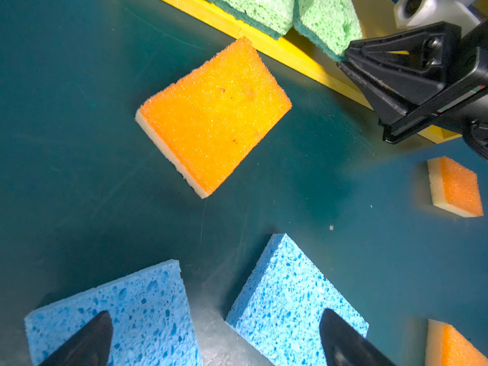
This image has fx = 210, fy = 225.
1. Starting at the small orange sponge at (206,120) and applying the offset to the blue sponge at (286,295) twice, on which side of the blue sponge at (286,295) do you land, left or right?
Right.
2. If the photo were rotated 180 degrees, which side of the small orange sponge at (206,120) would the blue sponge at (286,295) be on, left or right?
Left.
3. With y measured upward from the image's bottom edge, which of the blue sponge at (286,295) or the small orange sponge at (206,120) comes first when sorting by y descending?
The small orange sponge.
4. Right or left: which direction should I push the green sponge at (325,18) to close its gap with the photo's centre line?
Left.
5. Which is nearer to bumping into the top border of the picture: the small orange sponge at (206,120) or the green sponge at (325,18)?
The green sponge.
